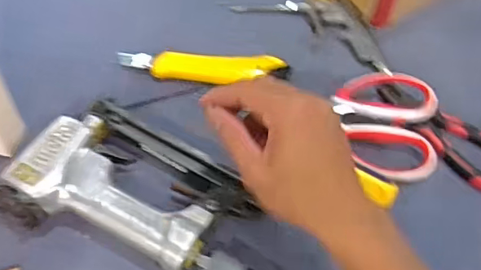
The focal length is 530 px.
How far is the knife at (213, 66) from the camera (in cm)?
54.3
